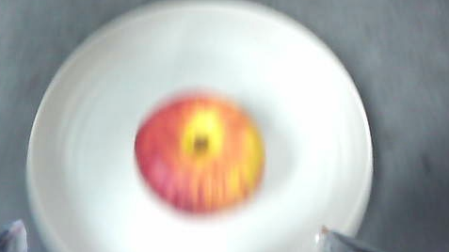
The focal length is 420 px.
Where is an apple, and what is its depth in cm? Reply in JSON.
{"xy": [199, 145], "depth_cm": 20.3}
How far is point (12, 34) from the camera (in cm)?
31.4
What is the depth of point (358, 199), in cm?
23.0
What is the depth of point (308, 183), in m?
0.254
